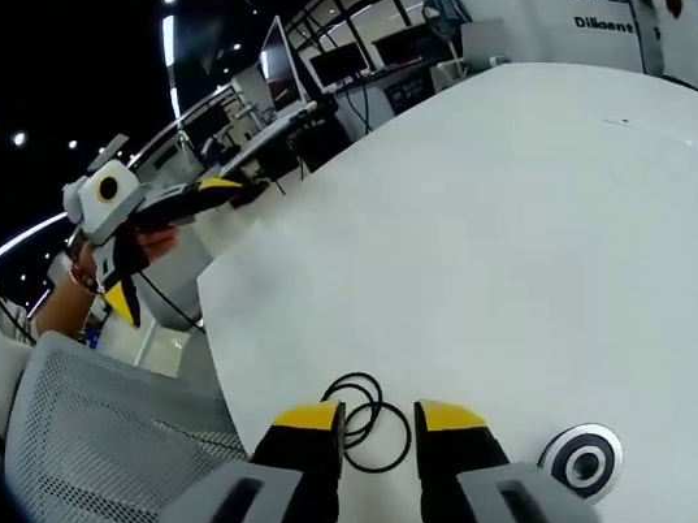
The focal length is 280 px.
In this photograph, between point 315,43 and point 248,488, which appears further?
point 315,43

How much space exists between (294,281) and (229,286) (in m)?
0.131

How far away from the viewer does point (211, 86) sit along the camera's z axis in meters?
4.056

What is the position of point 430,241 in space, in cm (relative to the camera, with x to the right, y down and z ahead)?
(7.0, -1.8, 22.8)

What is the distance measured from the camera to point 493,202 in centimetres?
22.5

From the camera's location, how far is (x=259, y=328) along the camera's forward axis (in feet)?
0.848

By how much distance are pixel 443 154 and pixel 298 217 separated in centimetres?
22.5

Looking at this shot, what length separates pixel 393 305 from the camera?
199 mm

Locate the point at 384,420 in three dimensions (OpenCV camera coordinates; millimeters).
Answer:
(19, 92, 140)

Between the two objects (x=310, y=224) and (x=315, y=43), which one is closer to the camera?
(x=310, y=224)

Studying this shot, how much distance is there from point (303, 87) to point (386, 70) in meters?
1.886

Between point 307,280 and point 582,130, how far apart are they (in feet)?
1.320

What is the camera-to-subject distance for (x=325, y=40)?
354.2 cm

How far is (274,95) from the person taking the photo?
0.711 metres

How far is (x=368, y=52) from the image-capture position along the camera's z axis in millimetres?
3215

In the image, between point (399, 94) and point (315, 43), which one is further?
point (315, 43)

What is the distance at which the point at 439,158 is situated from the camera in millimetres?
331
